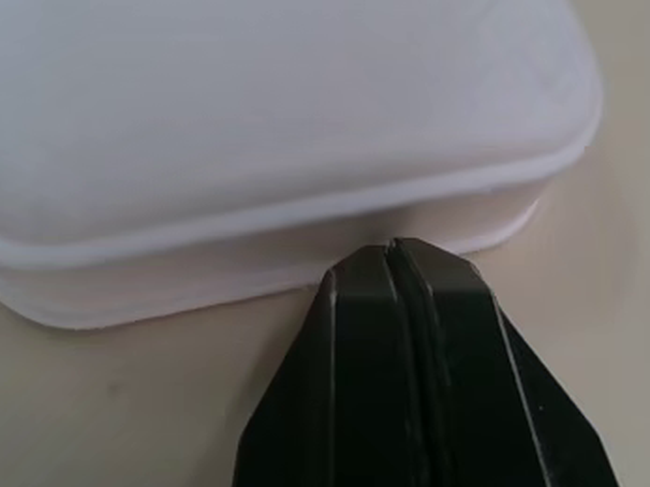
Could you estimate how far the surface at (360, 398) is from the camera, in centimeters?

6.2 centimeters.

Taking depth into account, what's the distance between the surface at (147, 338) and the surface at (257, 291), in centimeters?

1.6 centimeters.

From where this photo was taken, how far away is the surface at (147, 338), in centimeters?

9.8 centimeters.

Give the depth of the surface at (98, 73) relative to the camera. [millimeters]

84 millimeters.

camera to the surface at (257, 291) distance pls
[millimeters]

95 millimeters.

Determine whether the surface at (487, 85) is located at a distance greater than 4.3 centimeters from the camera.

Yes.

